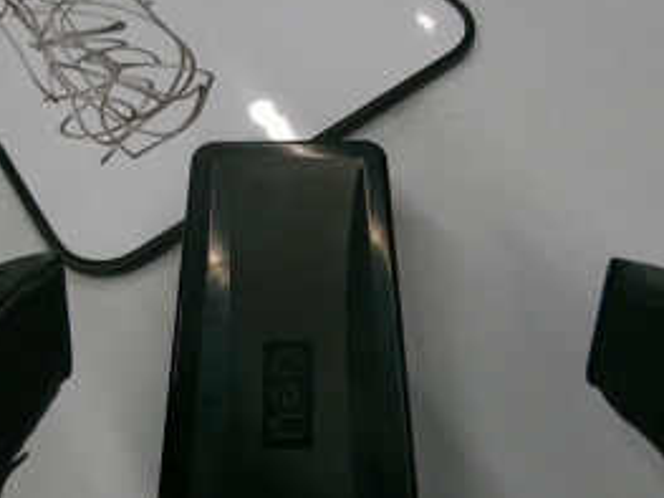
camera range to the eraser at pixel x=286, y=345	11.4 cm
